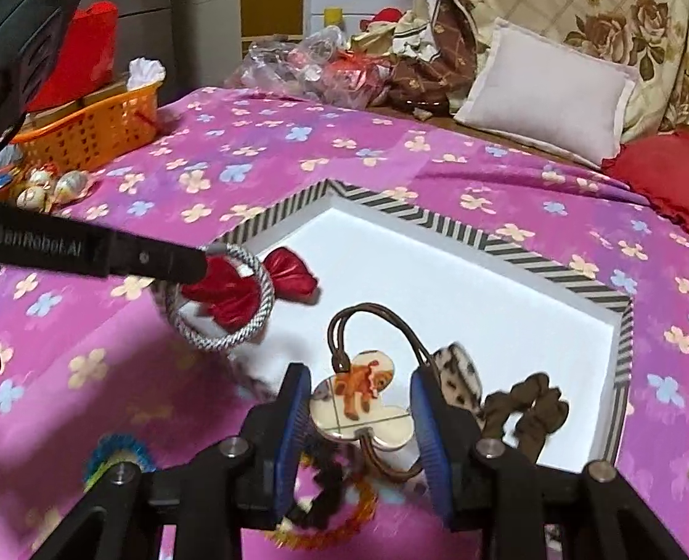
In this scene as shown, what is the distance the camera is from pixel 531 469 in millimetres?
66

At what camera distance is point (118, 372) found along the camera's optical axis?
0.780ft

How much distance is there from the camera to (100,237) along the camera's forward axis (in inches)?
3.67

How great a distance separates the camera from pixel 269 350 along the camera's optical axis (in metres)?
0.258

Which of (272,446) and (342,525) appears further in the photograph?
(342,525)

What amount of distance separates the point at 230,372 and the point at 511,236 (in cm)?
31.3

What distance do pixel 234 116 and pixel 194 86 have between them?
1.185 meters

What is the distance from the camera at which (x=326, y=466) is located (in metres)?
0.180

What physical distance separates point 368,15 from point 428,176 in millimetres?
908

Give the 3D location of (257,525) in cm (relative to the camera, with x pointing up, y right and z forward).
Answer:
(-5.2, -1.9, 6.6)

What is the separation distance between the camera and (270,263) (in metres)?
0.304

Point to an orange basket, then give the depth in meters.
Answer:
[90, 135], 0.508 meters

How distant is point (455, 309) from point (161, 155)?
0.544 meters

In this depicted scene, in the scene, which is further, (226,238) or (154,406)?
(226,238)

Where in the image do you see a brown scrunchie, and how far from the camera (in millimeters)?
[534,409], 189 millimeters

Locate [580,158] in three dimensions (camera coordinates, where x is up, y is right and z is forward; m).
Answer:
(0.270, 0.520, 0.682)

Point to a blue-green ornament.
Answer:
(118, 458)

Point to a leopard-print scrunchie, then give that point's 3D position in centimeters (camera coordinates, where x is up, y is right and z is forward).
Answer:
[460,372], at (-4.7, 5.9, 18.3)

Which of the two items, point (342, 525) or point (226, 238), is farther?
point (226, 238)

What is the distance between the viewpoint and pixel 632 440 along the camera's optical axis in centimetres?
18.8

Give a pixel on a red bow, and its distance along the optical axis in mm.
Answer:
(287, 273), 301 mm

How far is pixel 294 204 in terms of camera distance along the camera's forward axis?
36.2 centimetres
